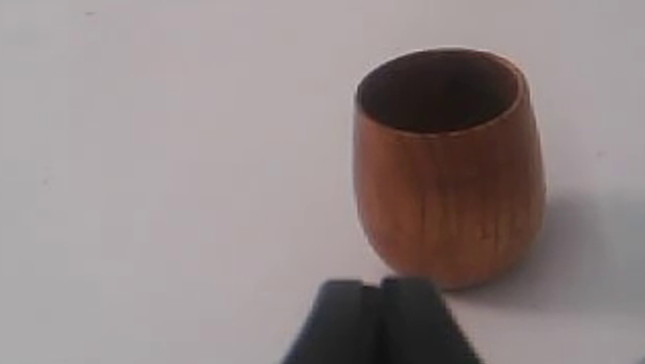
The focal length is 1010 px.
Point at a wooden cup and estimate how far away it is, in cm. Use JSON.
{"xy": [448, 147], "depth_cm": 35.7}
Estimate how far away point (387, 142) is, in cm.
36.6
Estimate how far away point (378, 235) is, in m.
0.387
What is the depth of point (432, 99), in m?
0.412
